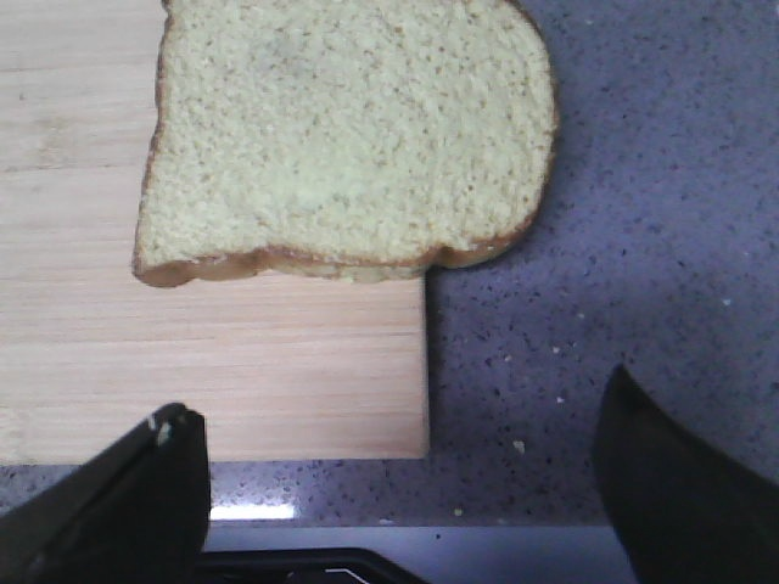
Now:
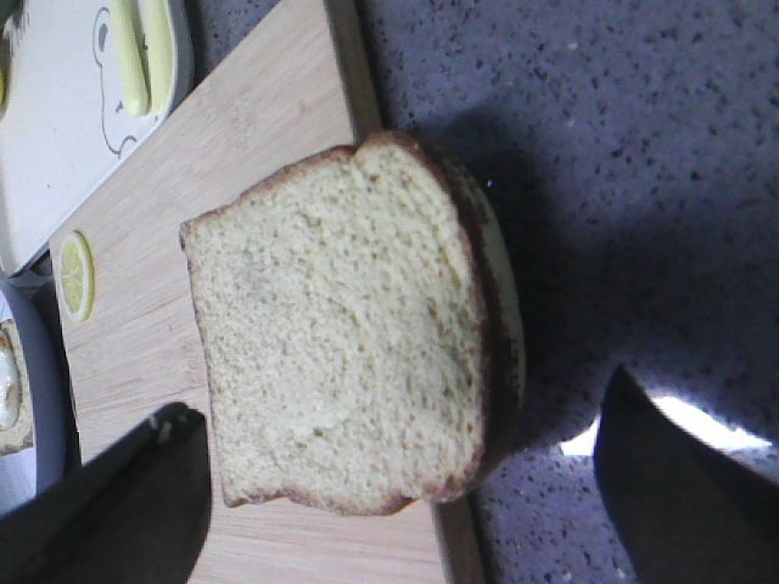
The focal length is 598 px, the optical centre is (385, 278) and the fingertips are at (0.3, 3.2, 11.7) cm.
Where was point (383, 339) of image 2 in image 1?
[454, 128]
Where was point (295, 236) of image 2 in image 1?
[365, 32]
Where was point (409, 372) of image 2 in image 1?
[475, 155]
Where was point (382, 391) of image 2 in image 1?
[442, 166]
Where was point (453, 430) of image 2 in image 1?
[509, 200]
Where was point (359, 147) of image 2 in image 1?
out of view
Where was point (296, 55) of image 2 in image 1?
out of view
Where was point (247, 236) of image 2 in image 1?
[290, 17]
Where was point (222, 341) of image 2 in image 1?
[199, 102]
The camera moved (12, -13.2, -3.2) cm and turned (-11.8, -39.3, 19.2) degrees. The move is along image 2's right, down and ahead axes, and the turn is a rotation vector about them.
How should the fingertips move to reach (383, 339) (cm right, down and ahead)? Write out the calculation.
In image 1: (454, 128)
Lens distortion: small
With the camera's turn undone = (454, 128) rotated by (11.8, 39.3, -19.2) degrees = (904, -222)
Disparity in y = -222 - 339 = -561 px
Pixels from centre = -222 - 278 = -500 px
Depth = (focal length * move down - pixels from centre * move ahead) / disparity = (598 * (-13.2) - (-500) * (-3.2)) / (-561) = (-7893.6 - 1600) / (-561) = -9493.6 / (-561) = 16.9 cm
Right of the camera = (x - centre x) * depth / focal length = (383 - 385) * 16.9 / 598 = -0.1 cm
Down from the camera = (y - centre y) * depth / focal length = (339 - 278) * 16.9 / 598 = 1.7 cm
Offset = (right, down, depth) - fingertips = (-0.1, 1.7, 16.9) - (0.3, 3.2, 11.7) = (-0.4, -1.5, 5.2) cm
Between the fingers? no
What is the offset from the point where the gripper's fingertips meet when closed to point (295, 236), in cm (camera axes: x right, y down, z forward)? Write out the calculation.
In image 1: (365, 32)
Lens distortion: small
With the camera's turn undone = (365, 32) rotated by (11.8, 39.3, -19.2) degrees = (712, -256)
Disparity in y = -256 - 236 = -492 px
Pixels from centre = -256 - 278 = -534 px
Depth = (focal length * move down - pixels from centre * move ahead) / disparity = (598 * (-13.2) - (-534) * (-3.2)) / (-492) = (-7893.6 - 1708.8) / (-492) = -9602.4 / (-492) = 19.5 cm
Right of the camera = (x - centre x) * depth / focal length = (295 - 385) * 19.5 / 598 = -2.9 cm
Down from the camera = (y - centre y) * depth / focal length = (236 - 278) * 19.5 / 598 = -1.4 cm
Offset = (right, down, depth) - fingertips = (-2.9, -1.4, 19.5) - (0.3, 3.2, 11.7) = (-3.2, -4.6, 7.8) cm
Between the fingers? no
